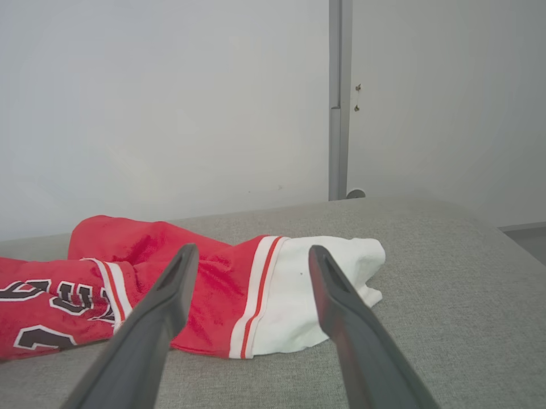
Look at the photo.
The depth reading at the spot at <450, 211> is 14.9 in.
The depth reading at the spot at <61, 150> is 18.5 in.
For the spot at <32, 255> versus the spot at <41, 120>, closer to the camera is the spot at <32, 255>.
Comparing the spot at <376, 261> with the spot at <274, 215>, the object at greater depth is the spot at <274, 215>.
